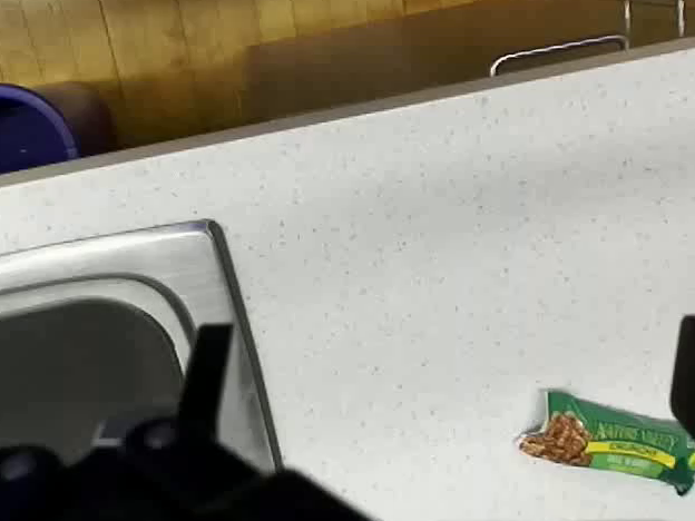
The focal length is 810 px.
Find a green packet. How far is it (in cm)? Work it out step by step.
Position in the image: (599, 436)
Edges: (606, 469), (621, 411)
Size in pixels = √((621 - 606)² + (469 - 411)²) = 60 px
Actual size ≈ 4.4 cm
Distance = focal length × actual size / size in pixels = 810 × 4.4 / 60 = 59.4 cm
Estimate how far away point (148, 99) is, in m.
1.319
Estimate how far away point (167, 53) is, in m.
1.299
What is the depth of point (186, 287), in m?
0.500
